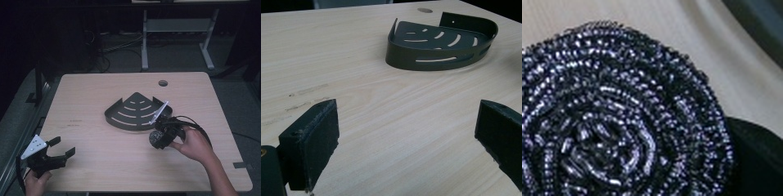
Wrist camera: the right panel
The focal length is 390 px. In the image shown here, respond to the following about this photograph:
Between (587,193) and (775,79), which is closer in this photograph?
(587,193)

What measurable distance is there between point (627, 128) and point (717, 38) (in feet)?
0.392

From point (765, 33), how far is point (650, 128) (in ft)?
0.384

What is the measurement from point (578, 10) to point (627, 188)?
120mm

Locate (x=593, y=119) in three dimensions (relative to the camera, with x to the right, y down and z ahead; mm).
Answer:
(-12, 4, 78)

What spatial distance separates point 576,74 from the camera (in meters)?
0.078

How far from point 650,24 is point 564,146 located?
0.383 feet

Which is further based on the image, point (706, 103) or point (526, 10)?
point (526, 10)

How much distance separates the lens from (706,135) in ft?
0.277

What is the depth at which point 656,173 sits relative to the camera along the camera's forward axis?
3.16 inches

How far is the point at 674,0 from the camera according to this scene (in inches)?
7.37

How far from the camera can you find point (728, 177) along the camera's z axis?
88 mm

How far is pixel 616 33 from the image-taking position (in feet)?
0.266

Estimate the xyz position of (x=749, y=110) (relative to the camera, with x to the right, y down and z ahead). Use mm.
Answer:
(42, 6, 188)

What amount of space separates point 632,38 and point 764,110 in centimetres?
12.1

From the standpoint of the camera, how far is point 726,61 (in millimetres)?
188

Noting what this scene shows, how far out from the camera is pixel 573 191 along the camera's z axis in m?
0.077

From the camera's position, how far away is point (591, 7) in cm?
18.0

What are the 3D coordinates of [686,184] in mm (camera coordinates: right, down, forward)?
(7, 18, 82)

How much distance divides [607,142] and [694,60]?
11.4 cm

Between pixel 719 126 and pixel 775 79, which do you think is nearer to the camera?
pixel 719 126
